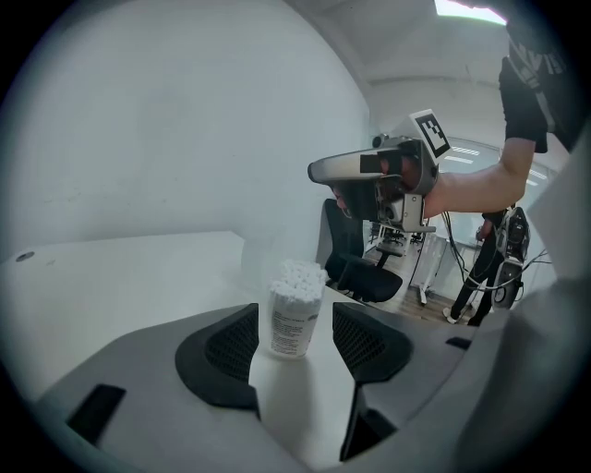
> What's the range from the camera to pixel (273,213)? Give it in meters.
Roughly 0.742 m from the viewpoint.
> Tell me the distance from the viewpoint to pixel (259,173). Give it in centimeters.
Around 61.5 cm.
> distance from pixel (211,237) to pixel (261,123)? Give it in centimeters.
Close to 56.7 cm.
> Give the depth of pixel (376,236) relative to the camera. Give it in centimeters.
322.2 cm from the camera.
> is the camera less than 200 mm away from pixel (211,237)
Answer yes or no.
no
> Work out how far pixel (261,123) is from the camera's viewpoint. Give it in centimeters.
Close to 54.2 cm.
